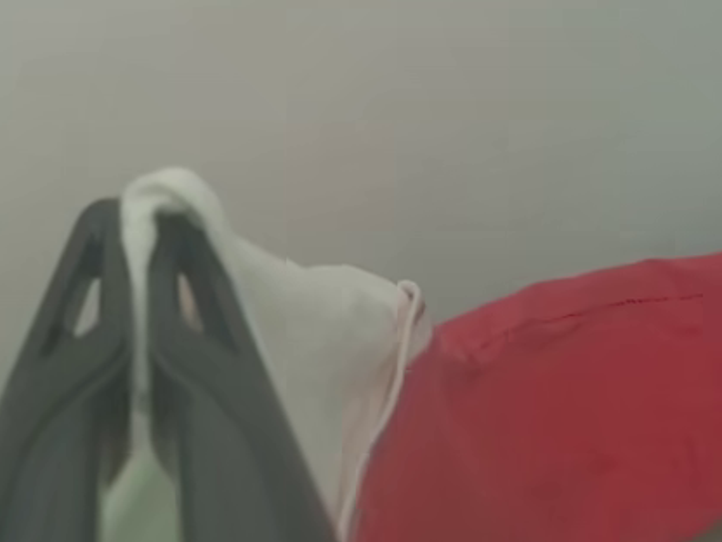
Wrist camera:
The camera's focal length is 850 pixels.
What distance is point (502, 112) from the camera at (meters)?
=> 0.545 meters
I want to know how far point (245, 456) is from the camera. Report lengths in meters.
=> 0.073 meters
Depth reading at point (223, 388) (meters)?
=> 0.078 meters
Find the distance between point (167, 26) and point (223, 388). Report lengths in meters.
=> 0.370 meters
